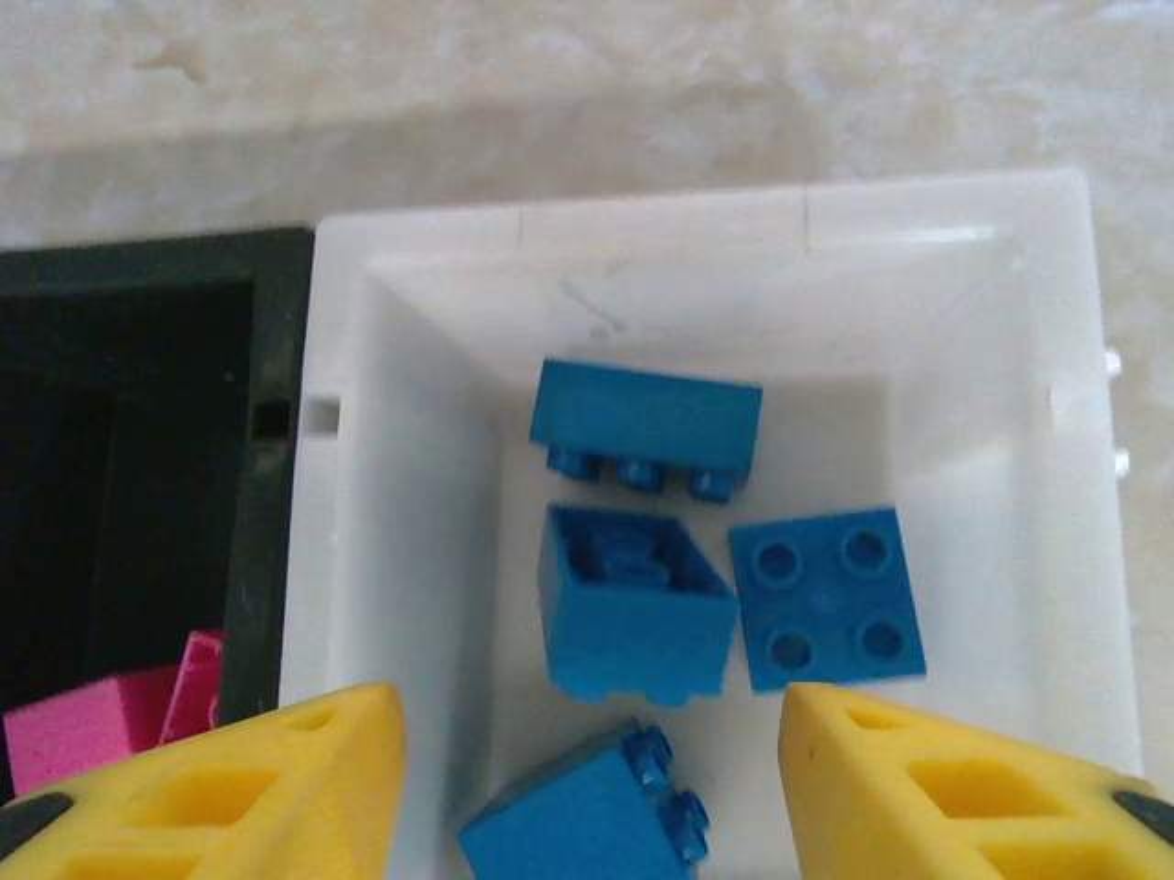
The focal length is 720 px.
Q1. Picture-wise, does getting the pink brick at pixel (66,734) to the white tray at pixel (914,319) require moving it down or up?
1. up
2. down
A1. 1

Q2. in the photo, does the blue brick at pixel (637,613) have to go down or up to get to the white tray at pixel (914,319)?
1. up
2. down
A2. 1

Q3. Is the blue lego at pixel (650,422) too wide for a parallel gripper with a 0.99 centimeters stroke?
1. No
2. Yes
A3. 2

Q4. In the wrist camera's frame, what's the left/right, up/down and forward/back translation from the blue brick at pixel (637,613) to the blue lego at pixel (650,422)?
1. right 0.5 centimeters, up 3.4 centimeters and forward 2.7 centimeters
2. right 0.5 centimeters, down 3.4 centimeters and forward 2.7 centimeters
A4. 1

